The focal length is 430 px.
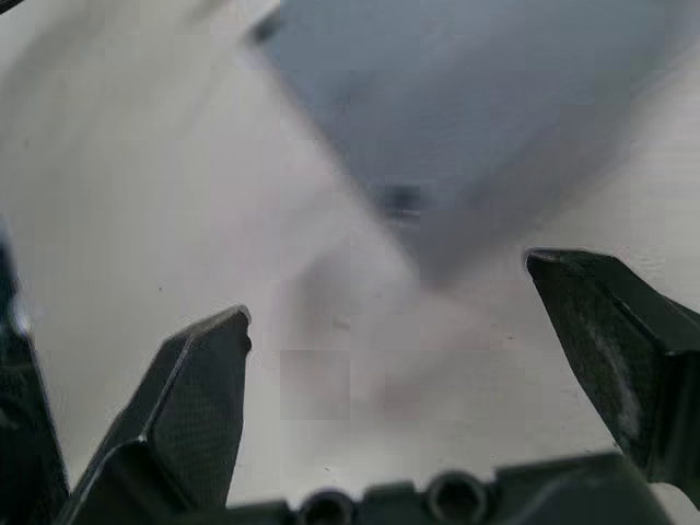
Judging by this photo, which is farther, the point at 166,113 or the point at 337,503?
the point at 166,113

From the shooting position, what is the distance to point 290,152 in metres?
0.151

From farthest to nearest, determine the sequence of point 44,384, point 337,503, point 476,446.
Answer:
point 44,384
point 476,446
point 337,503

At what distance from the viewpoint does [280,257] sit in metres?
0.141

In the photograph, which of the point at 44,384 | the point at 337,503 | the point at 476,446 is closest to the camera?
the point at 337,503

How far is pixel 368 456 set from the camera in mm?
118

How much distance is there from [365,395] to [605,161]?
9.8 cm

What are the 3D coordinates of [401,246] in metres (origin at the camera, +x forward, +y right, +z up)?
(0.132, 0.016, 0.004)

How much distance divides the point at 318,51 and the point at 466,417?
0.442 ft

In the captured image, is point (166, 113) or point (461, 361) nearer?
point (461, 361)

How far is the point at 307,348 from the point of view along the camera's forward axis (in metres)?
0.130

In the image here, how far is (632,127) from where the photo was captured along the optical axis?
0.126 meters

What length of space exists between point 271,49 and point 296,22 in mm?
15

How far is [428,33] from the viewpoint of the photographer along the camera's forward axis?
0.480 feet

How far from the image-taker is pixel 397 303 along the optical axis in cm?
12.9

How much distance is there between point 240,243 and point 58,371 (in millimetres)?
78

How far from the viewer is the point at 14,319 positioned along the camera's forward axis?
15.8 cm

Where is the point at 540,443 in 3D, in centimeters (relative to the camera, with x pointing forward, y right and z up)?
(10.5, 4.7, -4.6)

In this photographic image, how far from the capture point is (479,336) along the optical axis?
12.0 cm

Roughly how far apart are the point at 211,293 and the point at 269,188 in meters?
0.041

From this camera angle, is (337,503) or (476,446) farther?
(476,446)

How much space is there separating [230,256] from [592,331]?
4.34 inches

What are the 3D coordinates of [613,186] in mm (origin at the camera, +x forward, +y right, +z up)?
(123, 76, 21)
